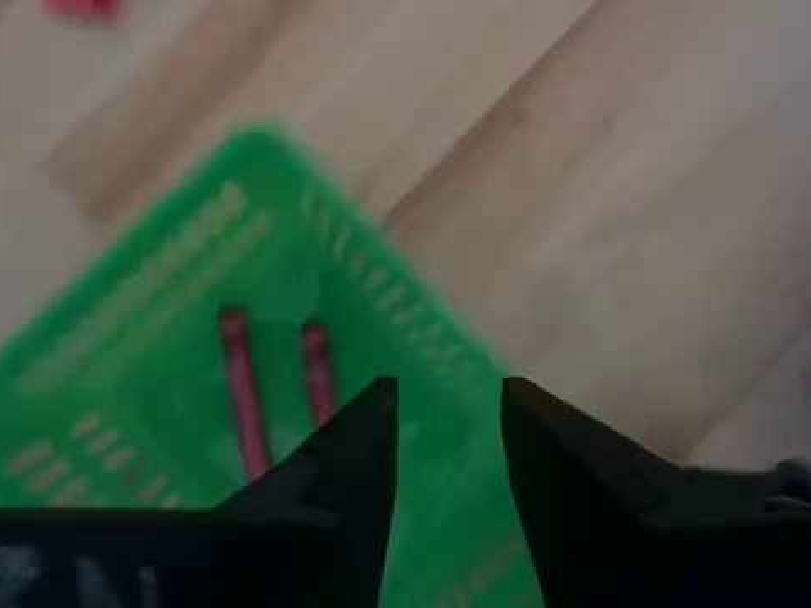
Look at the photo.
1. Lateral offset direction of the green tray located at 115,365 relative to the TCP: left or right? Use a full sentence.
Compared with the jaws, the green tray located at 115,365 is off to the left.
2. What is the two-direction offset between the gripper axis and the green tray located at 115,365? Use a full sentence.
The sideways and vertical offset from the gripper's axis to the green tray located at 115,365 is 0.106 metres to the left and 0.024 metres down.
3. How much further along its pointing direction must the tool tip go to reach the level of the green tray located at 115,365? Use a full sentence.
In the gripper's forward direction, the gap from the tips to the green tray located at 115,365 measures 0.067 metres.
